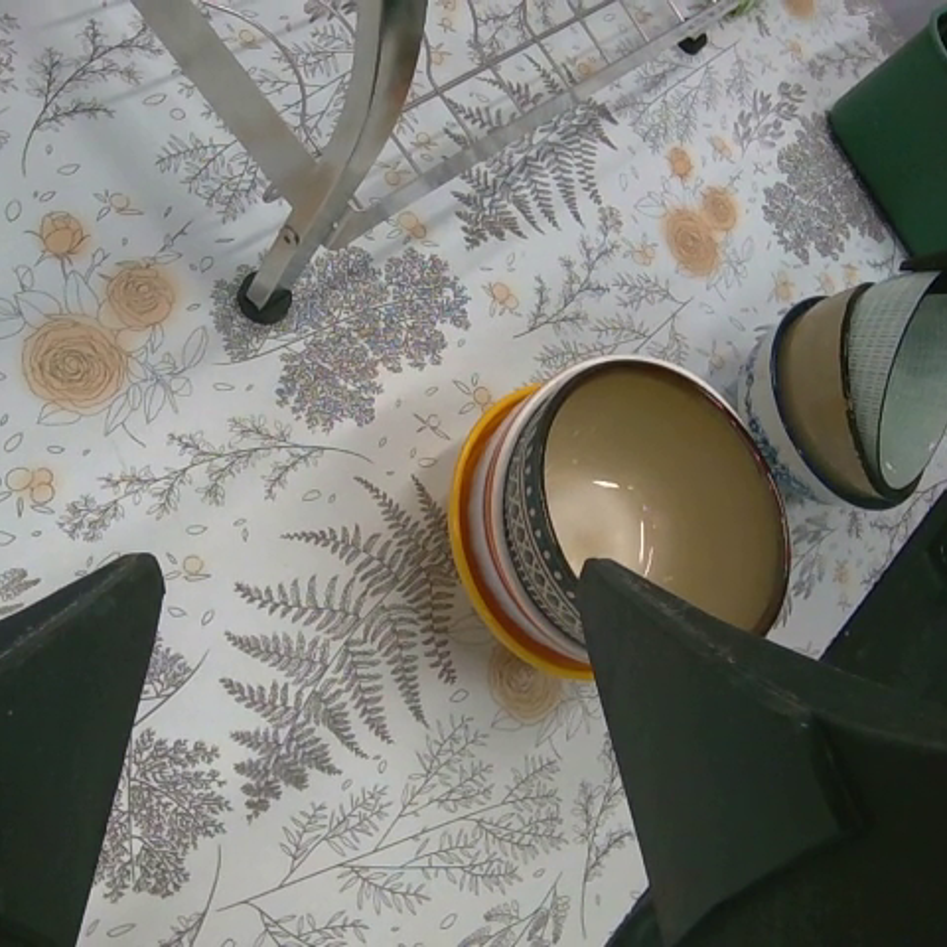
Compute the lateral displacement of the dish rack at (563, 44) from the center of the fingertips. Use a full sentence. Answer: The left-right offset of the dish rack with respect to the end effector is 0.113 meters to the right.
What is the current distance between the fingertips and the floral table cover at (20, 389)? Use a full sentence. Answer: The distance separating the floral table cover from the fingertips is 0.206 meters.
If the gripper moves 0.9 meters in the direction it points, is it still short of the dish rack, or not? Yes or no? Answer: No
